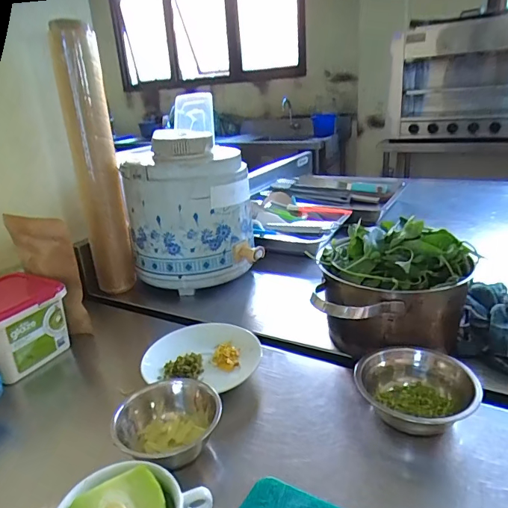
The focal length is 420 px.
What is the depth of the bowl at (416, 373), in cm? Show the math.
Edge pixels: (353, 381), (483, 397)
True span ≈ 14.6 cm
Span in the image = sqrt((483 - 353)^2 + (397 - 381)^2) = 131 px
Depth = focal length * true span / span in the image = 420 * 14.6 / 131 = 46.8 cm
